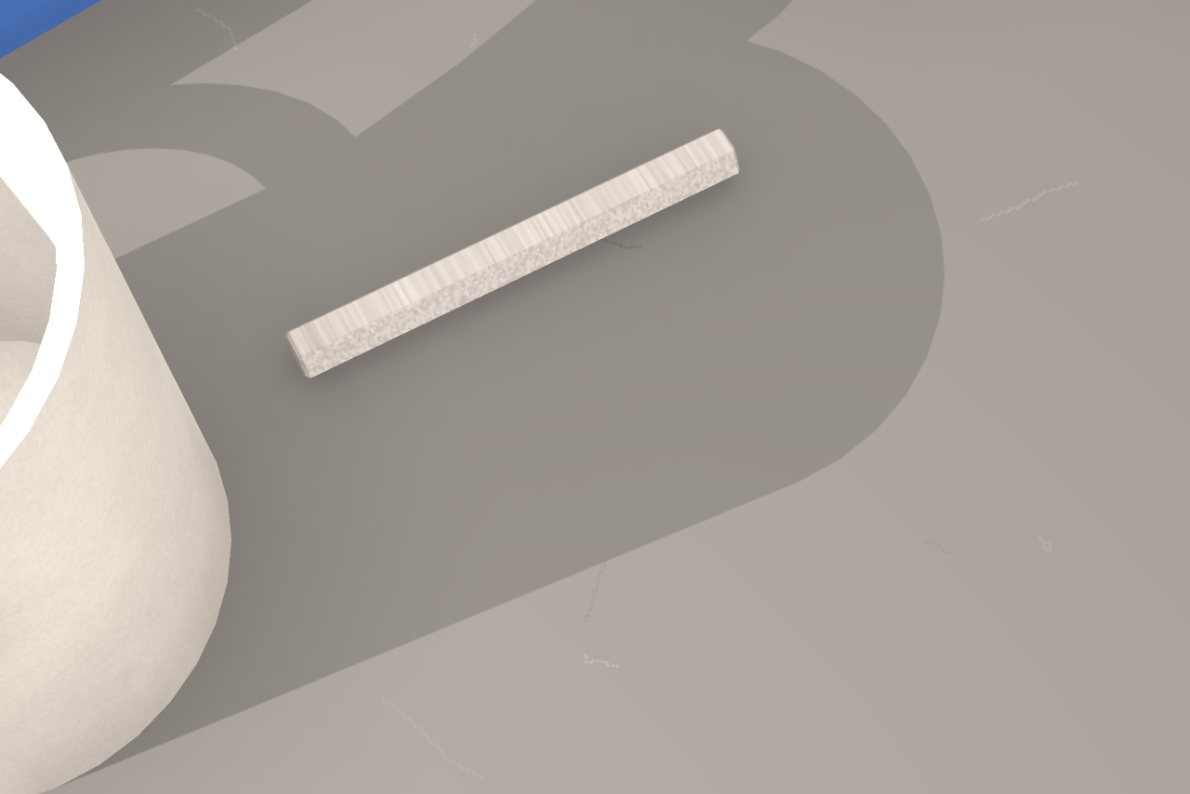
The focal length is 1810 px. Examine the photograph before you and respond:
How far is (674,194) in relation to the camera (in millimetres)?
296

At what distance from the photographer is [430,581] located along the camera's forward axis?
0.275 meters

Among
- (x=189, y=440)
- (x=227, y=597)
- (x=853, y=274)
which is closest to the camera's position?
(x=189, y=440)

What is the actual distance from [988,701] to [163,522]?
0.399ft

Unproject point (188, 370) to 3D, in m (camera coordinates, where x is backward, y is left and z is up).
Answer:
(-0.289, 0.065, 0.004)

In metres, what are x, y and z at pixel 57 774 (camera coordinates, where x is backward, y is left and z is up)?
(-0.258, 0.076, -0.054)

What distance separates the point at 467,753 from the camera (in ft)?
0.866

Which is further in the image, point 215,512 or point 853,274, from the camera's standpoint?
point 853,274

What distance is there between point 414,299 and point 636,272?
3.7cm

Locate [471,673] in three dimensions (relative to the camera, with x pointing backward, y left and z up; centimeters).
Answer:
(-26.9, 1.8, -4.1)

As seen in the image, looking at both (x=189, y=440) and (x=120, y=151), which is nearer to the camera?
(x=189, y=440)

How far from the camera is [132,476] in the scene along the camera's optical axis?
0.222 metres

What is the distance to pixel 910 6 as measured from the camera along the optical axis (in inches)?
12.53

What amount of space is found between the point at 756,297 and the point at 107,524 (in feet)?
0.389

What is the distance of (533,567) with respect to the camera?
0.276 metres

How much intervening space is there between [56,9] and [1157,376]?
19.5 cm

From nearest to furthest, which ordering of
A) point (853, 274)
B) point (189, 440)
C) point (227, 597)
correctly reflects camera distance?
point (189, 440) < point (227, 597) < point (853, 274)

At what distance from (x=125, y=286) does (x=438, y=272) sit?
72mm

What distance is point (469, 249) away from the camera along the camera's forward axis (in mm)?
289

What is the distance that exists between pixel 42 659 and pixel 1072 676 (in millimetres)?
146

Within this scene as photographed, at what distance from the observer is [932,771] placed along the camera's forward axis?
26.3 centimetres

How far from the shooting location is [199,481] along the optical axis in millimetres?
255
